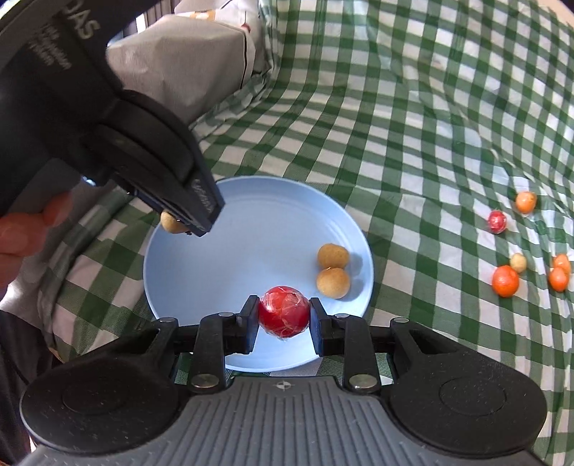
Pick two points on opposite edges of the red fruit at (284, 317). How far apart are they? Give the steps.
True size: about 2.5 cm
Opposite edges: (284, 286), (284, 338)
Size in the image = 338 - 286 = 52 px
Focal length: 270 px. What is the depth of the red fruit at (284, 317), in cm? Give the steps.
Distance from the camera = focal length * true size / size in the image = 270 * 2.5 / 52 = 13.0 cm
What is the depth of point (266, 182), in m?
0.272
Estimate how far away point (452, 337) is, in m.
0.197
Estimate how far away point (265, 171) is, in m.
0.316
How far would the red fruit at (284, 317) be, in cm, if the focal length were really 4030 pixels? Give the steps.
Distance from the camera = focal length * true size / size in the image = 4030 * 2.5 / 52 = 193.8 cm
